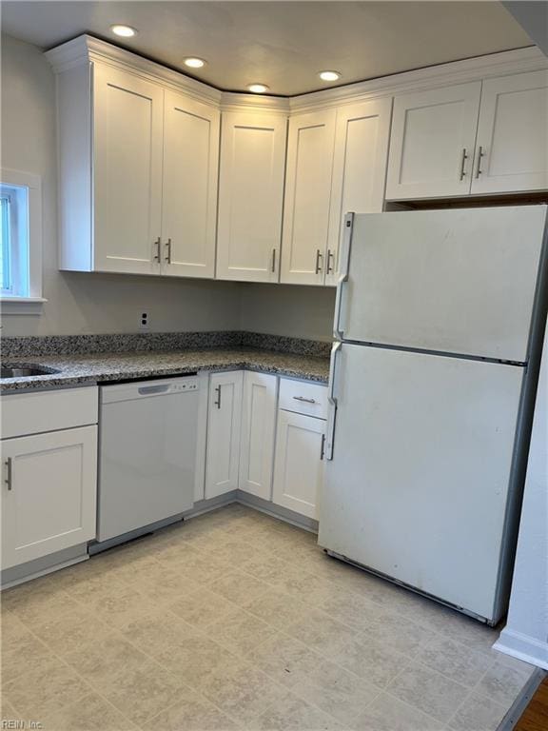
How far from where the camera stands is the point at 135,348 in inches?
128

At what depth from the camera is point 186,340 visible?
3.55 m

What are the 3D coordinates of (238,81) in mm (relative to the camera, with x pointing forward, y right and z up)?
(2947, -196, 1558)

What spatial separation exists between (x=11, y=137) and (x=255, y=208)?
1.34 meters

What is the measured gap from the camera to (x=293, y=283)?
3.27m

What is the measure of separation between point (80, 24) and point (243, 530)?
2600 mm

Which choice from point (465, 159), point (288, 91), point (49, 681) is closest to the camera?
point (49, 681)

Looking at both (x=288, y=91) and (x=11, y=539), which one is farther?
(x=288, y=91)

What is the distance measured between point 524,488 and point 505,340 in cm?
58

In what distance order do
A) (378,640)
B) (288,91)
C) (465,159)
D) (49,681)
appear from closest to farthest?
1. (49,681)
2. (378,640)
3. (465,159)
4. (288,91)

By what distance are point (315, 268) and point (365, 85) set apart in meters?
0.99

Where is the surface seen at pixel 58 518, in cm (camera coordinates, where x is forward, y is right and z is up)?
(237, -95, -67)

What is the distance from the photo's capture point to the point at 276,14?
2.15m

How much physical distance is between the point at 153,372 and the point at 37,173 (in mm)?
1180

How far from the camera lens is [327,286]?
10.9 ft

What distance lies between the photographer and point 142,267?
114 inches

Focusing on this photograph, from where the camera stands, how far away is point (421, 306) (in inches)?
90.0

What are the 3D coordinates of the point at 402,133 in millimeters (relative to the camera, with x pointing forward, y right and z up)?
(2752, 660, 1187)

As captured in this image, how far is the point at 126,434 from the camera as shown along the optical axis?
8.43ft

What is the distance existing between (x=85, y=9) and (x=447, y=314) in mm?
1946

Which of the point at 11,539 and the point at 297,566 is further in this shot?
the point at 297,566

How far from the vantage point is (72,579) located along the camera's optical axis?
94.9 inches
